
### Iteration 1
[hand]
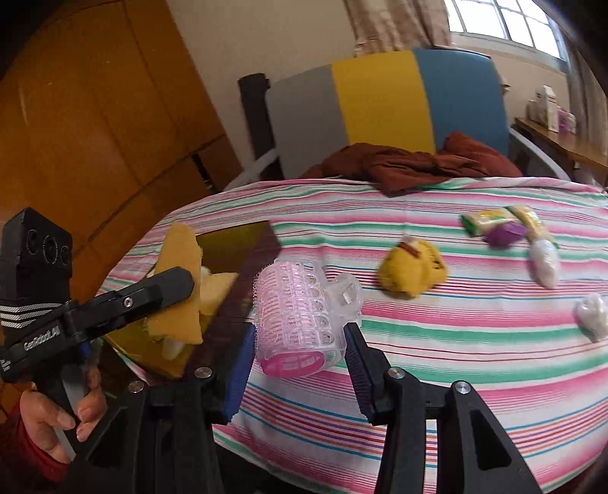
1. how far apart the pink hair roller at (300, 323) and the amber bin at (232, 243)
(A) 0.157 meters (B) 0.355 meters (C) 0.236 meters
B
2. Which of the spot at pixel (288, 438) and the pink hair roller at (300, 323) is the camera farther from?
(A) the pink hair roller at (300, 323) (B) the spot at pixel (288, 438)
B
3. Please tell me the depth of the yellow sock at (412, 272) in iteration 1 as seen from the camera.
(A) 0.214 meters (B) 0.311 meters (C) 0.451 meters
A

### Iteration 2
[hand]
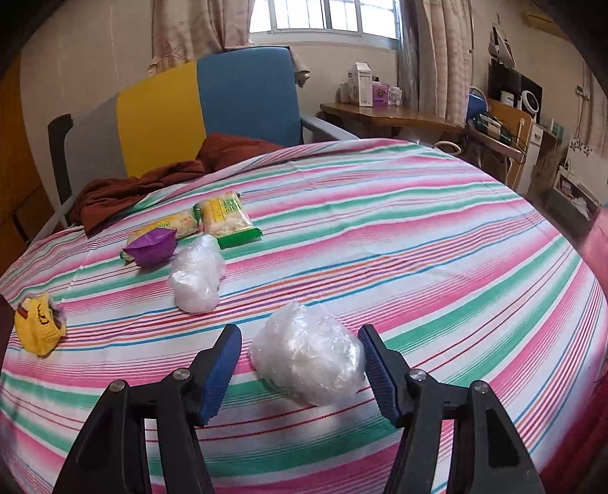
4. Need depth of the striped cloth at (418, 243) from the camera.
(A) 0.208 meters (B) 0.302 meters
A
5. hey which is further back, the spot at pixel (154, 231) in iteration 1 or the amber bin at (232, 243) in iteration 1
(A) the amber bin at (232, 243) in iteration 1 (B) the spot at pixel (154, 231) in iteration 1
B

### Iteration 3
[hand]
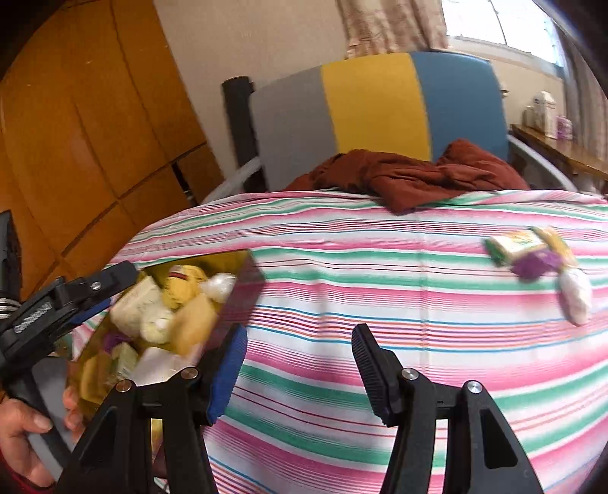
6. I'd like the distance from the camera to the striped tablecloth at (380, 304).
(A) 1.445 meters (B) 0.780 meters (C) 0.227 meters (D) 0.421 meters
C
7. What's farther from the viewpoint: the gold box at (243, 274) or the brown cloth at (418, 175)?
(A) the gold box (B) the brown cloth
B

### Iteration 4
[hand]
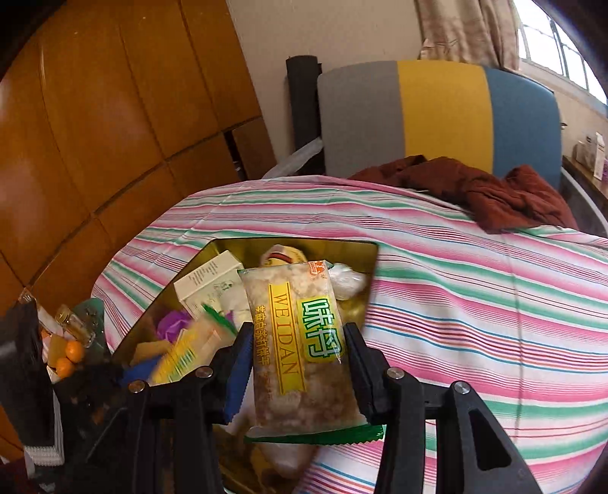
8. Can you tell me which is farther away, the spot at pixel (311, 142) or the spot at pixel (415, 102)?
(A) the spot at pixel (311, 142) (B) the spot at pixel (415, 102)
A
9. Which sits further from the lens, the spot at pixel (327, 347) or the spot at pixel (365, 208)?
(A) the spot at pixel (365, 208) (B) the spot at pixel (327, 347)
A
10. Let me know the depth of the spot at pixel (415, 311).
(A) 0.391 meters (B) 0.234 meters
B
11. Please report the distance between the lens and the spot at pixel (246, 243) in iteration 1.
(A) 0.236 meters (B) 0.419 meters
B
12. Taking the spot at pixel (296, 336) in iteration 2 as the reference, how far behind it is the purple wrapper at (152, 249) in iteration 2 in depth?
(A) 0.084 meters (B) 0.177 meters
A
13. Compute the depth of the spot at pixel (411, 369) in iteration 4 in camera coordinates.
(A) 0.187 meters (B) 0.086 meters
A
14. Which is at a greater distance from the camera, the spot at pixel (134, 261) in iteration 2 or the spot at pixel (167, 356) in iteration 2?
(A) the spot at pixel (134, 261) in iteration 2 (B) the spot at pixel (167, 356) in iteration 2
A
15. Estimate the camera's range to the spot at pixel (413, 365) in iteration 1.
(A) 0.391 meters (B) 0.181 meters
B
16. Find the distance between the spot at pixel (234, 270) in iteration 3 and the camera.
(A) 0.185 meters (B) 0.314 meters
B
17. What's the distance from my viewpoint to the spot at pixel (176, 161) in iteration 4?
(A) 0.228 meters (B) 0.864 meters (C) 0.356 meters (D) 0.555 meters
B
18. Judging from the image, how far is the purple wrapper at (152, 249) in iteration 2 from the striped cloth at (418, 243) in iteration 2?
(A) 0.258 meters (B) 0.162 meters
A
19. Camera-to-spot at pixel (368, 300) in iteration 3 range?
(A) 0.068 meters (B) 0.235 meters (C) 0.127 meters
B
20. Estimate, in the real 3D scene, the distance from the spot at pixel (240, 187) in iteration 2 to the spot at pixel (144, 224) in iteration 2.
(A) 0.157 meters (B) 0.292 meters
A
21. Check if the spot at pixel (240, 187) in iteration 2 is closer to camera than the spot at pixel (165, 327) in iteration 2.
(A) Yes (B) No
B
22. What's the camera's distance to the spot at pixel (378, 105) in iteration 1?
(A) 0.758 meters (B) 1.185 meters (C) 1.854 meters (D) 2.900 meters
A
